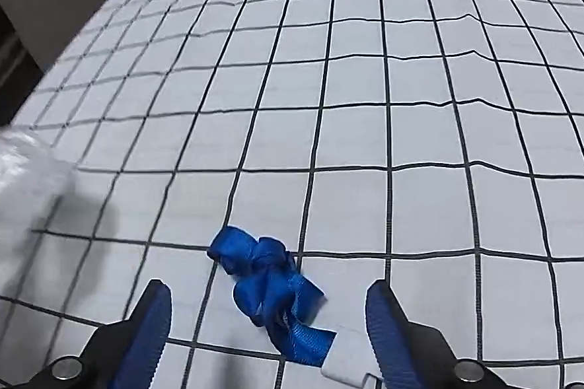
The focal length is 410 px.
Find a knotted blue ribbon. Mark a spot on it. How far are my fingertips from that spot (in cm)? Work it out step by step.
Where the fingertips would meet: at (271, 309), depth ≈ 12.9 cm
Knotted blue ribbon: at (274, 296), depth ≈ 14.7 cm
Ahead = object depth − fingertip depth = 14.7 − 12.9 = 1.8 cm
Right of the fingertips ≈ 0.1 cm
Down from the fingertips ≈ 0.0 cm
Distance = √(ahead² + right² + down²) = √(1.8² + 0.1² + 0.0²) = 1.8 cm
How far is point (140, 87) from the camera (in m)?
0.285
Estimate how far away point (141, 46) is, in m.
0.322
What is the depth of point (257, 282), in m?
0.153
